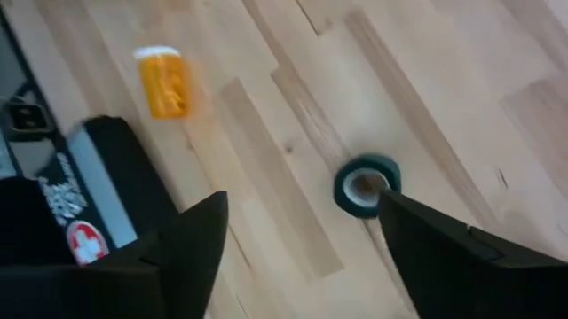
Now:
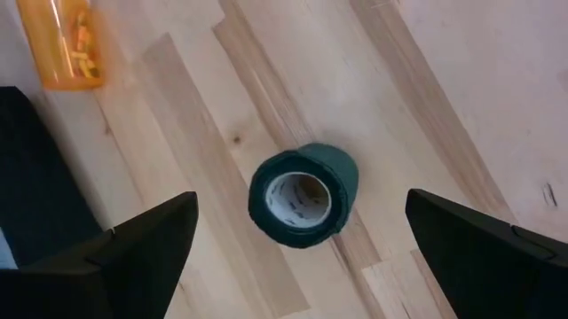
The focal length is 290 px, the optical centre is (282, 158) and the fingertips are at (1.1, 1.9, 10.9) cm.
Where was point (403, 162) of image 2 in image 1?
[406, 160]
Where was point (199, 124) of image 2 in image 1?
[261, 140]
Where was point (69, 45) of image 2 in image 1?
[166, 87]
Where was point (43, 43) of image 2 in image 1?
[151, 87]
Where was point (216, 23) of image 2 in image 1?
[272, 70]
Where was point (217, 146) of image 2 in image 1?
[275, 155]
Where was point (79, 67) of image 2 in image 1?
[171, 102]
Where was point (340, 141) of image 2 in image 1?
[362, 147]
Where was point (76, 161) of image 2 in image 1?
[164, 170]
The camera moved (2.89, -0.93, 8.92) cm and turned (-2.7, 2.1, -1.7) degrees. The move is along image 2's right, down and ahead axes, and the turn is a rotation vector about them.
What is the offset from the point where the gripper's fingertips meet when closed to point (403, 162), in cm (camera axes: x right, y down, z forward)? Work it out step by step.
In image 1: (406, 160)
Lens distortion: small
Corrected for the turn = (406, 160) rotated by (2.7, -2.1, 1.7) degrees = (394, 150)
Shift in y = 150 − 162 = -12 px
Pixels from centre = 150 − 158 = -8 px
Depth = (focal length × move down − pixels from centre × move ahead) ÷ shift = (290 × (-0.93) − (-8) × 8.92) ÷ (-12) = (-269.7 − (-71.36)) ÷ (-12) = -198.34 ÷ (-12) = 16.5 cm
Right of the camera = (x − centre x) × depth ÷ focal length = (403 − 282) × 16.5 ÷ 290 = 6.9 cm
Down from the camera = (y − centre y) × depth ÷ focal length = (162 − 158) × 16.5 ÷ 290 = 0.2 cm
From the fingertips = (right, down, depth) − fingertips = (6.9, 0.2, 16.5) − (1.1, 1.9, 10.9) = (5.8, -1.7, 5.6) cm
If I closed now, would that point be between the fingertips? no
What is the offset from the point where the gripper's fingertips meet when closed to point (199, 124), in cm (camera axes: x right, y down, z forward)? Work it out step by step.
In image 1: (261, 140)
Lens distortion: small
Corrected for the turn = (261, 140) rotated by (2.7, -2.1, 1.7) degrees = (251, 125)
Shift in x = 251 − 199 = 52 px
Pixels from centre = 251 − 282 = -31 px
Depth = (focal length × move right − pixels from centre × move ahead) ÷ shift = (290 × 2.89 − (-31) × 8.92) ÷ 52 = (838.1 − (-276.52)) ÷ 52 = 1114.62 ÷ 52 = 21.4 cm
Right of the camera = (x − centre x) × depth ÷ focal length = (199 − 282) × 21.4 ÷ 290 = -6.1 cm
Down from the camera = (y − centre y) × depth ÷ focal length = (124 − 158) × 21.4 ÷ 290 = -2.5 cm
From the fingertips = (right, down, depth) − fingertips = (-6.1, -2.5, 21.4) − (1.1, 1.9, 10.9) = (-7.2, -4.4, 10.5) cm
If I closed now, would that point be between the fingertips? no
